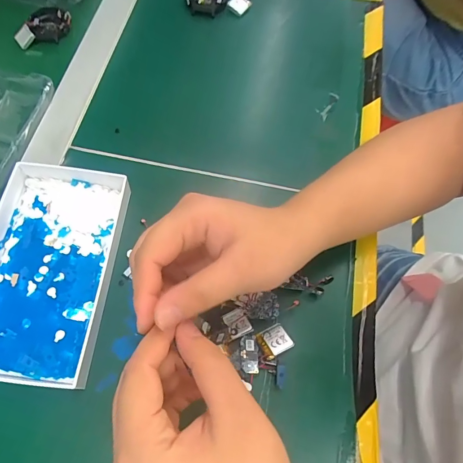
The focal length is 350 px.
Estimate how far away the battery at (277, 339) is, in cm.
26.9
